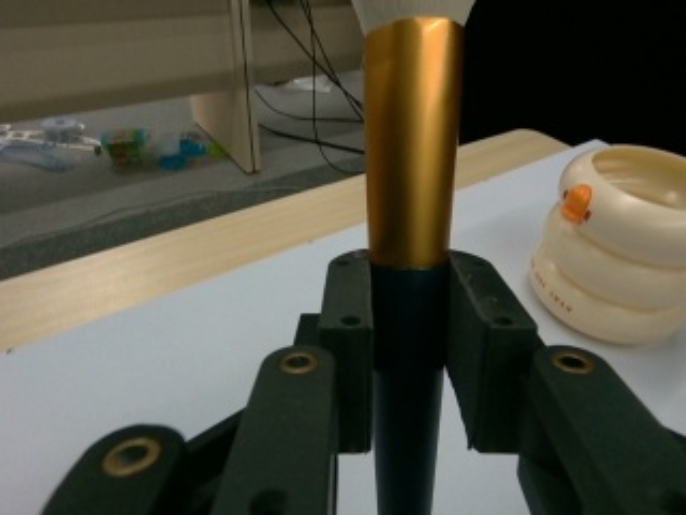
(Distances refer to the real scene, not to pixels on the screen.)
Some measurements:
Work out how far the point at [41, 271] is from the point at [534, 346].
0.367 m

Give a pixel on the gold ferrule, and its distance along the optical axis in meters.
[412, 140], 0.080 m

